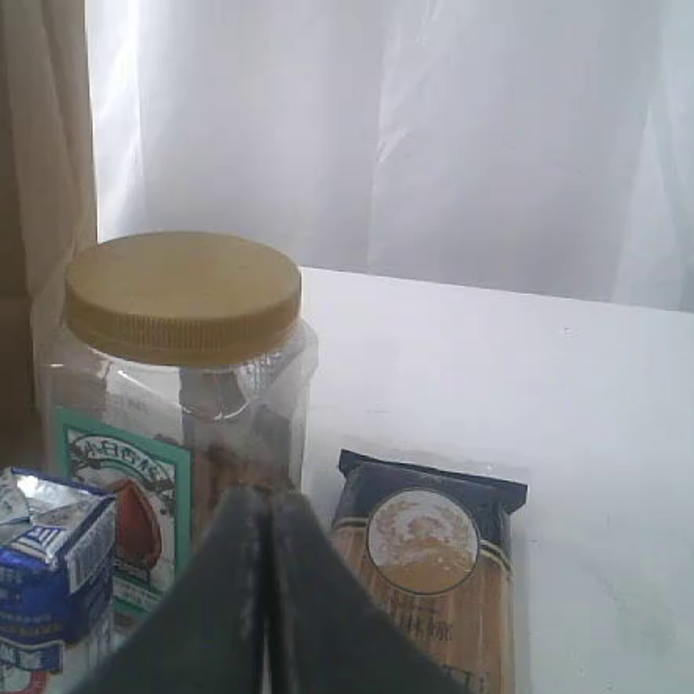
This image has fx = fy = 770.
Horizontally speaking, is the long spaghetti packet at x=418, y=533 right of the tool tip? yes
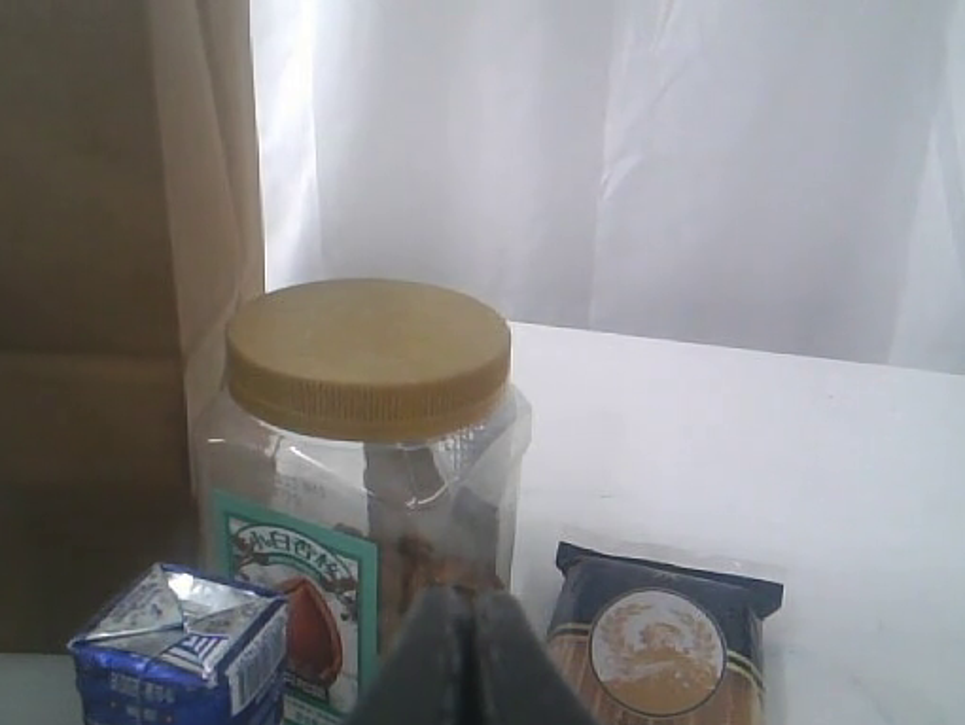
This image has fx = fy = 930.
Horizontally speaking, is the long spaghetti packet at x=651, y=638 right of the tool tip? yes
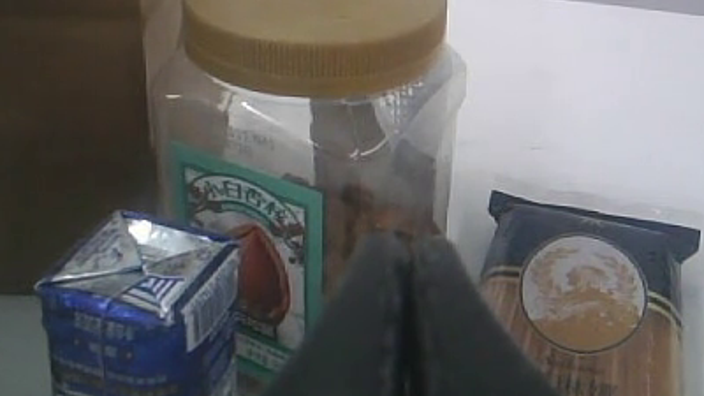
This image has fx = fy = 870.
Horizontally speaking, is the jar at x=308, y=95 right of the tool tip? no
